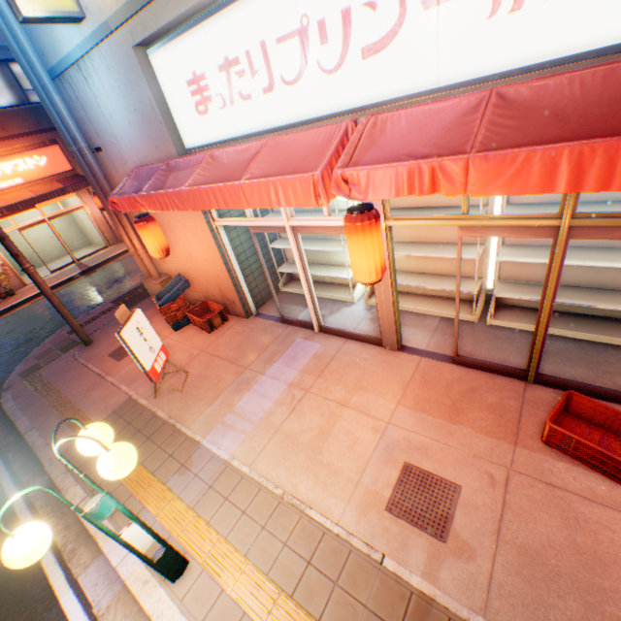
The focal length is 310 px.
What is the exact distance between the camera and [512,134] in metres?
2.45

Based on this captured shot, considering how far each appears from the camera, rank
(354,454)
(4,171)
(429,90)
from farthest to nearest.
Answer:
1. (4,171)
2. (354,454)
3. (429,90)

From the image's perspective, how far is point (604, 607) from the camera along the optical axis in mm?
2645

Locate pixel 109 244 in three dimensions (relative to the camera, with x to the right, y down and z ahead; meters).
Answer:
(-11.29, -3.73, 17.41)

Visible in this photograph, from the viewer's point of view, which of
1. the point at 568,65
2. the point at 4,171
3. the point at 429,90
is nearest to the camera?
the point at 568,65

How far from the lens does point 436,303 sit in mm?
6402

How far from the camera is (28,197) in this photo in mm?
13953

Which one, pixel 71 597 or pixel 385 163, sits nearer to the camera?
pixel 385 163

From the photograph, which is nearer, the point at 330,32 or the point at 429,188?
the point at 429,188

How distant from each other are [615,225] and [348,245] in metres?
2.64

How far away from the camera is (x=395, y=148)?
10.2 ft

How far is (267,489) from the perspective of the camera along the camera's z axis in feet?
13.6

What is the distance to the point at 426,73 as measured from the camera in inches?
127

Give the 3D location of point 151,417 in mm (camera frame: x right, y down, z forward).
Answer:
(-2936, 1984, 5746)

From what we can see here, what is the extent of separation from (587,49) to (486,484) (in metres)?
4.31

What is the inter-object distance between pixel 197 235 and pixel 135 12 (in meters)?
3.58

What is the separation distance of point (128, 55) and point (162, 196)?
233 cm

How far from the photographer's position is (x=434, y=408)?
15.0 ft

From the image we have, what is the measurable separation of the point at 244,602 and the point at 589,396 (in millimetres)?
4903

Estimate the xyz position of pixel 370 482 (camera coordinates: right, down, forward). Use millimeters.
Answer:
(753, 2173, 3918)

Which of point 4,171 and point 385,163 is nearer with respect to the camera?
point 385,163

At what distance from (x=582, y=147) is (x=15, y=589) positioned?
7.63m

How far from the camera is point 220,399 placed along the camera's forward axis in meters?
5.73
